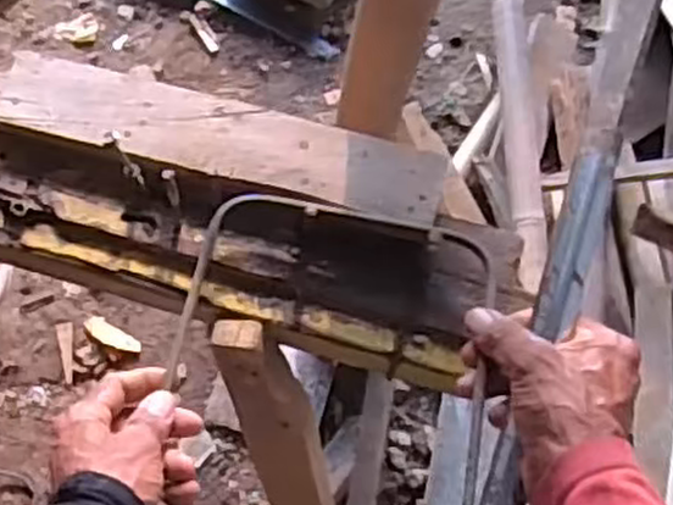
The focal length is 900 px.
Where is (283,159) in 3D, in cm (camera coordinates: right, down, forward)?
(-3.8, -6.5, 63.7)

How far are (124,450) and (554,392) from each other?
9.40 inches

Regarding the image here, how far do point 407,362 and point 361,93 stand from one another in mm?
233

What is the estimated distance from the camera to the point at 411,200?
630 mm

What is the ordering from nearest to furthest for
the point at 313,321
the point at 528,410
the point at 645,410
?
the point at 528,410, the point at 313,321, the point at 645,410

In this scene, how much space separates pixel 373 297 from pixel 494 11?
120.6cm

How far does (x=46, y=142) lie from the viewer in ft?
2.084

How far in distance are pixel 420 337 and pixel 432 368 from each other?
0.023 m

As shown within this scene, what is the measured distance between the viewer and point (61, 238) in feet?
2.080

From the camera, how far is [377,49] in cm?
70.7

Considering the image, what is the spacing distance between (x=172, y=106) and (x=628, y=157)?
41.85 inches

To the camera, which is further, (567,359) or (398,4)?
(398,4)

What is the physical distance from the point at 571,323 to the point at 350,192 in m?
0.169

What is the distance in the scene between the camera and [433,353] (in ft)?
2.044

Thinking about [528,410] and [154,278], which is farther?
[154,278]

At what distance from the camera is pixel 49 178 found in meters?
0.638

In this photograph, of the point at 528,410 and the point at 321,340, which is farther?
the point at 321,340

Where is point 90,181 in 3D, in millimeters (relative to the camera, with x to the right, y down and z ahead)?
(-176, -51, 635)

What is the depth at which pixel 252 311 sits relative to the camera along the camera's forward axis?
24.57 inches

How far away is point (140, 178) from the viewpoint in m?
0.622

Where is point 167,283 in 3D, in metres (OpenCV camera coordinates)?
(-0.119, 0.022, 0.629)

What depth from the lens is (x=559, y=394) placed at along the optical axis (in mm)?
509

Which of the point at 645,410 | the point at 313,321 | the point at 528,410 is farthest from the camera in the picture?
the point at 645,410
